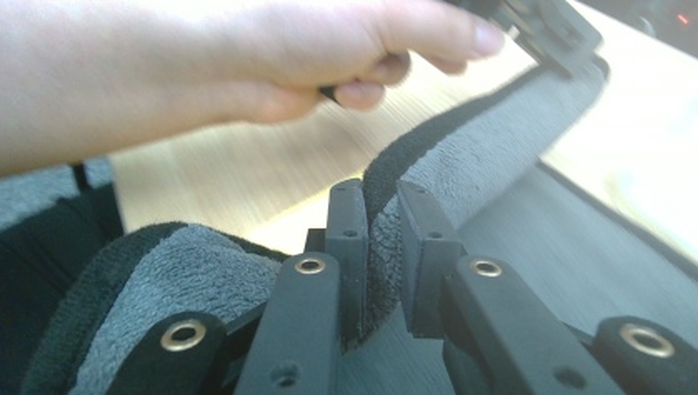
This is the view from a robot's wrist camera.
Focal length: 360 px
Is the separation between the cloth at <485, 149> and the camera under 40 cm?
yes
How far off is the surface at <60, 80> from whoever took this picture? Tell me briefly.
Around 12.7 cm.
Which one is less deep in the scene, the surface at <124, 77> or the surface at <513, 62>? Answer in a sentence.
I'd say the surface at <124, 77>.
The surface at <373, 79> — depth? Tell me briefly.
Close to 19.6 cm.
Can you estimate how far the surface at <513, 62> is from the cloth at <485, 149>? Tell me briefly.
Approximately 25.2 cm.
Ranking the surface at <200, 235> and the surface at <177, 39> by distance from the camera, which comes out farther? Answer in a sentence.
The farther one is the surface at <177, 39>.
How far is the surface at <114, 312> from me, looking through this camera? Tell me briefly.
Roughly 8.4 cm from the viewpoint.
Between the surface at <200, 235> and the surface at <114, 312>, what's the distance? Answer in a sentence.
They're about 2.7 cm apart.
